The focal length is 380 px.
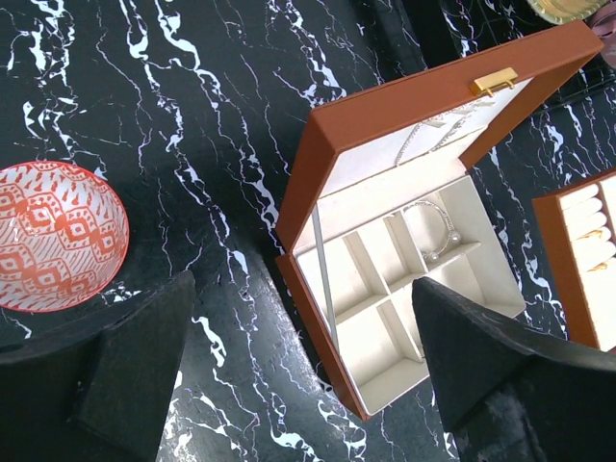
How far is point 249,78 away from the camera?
0.41 meters

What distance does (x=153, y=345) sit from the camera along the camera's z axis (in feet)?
0.35

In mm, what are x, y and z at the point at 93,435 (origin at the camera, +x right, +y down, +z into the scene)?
(-46, 42, 78)

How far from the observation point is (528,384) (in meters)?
0.07

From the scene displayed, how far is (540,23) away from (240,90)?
1.598 ft

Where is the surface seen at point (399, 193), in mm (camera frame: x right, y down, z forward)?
(92, -41, 381)

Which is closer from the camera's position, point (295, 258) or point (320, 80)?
point (295, 258)

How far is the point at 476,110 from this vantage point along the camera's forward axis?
0.29m

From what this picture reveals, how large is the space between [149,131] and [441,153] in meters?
0.29

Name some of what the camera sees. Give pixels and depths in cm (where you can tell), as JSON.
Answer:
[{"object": "open box", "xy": [404, 106], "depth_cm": 20.6}, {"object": "silvery hoop", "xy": [431, 227]}, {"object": "red-patterned bowl", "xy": [48, 236], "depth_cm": 32.7}]

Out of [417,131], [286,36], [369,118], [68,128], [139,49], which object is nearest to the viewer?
[369,118]

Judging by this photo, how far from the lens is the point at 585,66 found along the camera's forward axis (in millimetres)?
588

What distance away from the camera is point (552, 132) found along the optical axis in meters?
0.55

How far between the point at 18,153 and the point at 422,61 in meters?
0.47

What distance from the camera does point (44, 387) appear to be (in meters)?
0.06

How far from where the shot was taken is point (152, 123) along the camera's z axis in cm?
37.5

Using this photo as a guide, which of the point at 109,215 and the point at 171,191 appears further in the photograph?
the point at 171,191

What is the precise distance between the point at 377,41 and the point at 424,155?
214 millimetres
